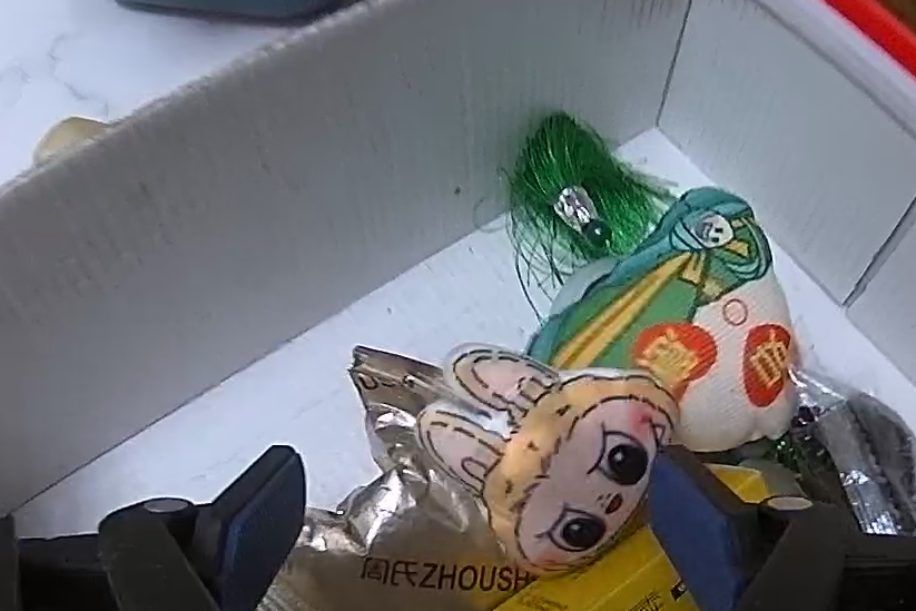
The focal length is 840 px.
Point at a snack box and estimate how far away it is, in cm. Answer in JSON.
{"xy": [156, 307], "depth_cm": 20.7}
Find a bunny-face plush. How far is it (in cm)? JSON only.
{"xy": [564, 453], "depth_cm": 18.1}
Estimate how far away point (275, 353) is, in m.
0.257
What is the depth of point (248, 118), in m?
0.186
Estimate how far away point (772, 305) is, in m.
0.206
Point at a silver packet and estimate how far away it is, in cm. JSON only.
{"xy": [385, 593], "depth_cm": 18.5}
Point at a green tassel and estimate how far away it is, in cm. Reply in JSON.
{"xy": [583, 207], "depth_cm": 24.1}
